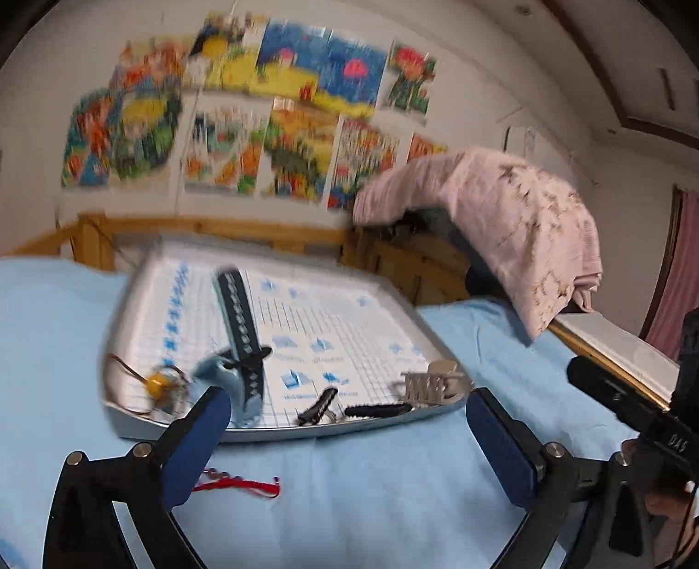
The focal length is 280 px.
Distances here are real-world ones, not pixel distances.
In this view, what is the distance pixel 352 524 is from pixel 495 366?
275 mm

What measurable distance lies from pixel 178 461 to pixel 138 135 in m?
1.082

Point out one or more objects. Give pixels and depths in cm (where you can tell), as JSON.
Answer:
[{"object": "dark studded strap", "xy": [241, 320], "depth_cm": 14.4}, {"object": "red cord bracelet", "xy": [236, 484]}, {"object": "yellow-bead bracelet", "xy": [157, 380]}, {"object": "shallow grey tray", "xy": [280, 433], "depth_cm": 16.5}]

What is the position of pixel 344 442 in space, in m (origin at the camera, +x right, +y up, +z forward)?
(-0.004, -0.124, 0.198)

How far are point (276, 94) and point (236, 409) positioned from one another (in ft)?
3.386

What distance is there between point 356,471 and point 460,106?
4.827 ft

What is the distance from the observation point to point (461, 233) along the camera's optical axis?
1.882ft

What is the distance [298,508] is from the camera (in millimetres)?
138

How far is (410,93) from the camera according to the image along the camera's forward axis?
99.9cm

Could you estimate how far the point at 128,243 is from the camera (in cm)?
76.3

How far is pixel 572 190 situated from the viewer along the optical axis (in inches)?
20.52

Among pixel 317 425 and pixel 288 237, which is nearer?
pixel 317 425

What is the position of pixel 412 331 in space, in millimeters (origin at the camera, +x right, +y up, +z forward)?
(88, -64, 386)

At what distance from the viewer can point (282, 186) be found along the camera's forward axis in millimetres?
967

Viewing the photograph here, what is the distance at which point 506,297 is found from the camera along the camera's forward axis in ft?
1.632

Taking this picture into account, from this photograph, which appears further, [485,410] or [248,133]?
[248,133]

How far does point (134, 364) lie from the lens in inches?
6.37

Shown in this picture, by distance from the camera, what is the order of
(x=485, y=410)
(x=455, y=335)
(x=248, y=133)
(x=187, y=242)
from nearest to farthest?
(x=485, y=410), (x=187, y=242), (x=455, y=335), (x=248, y=133)
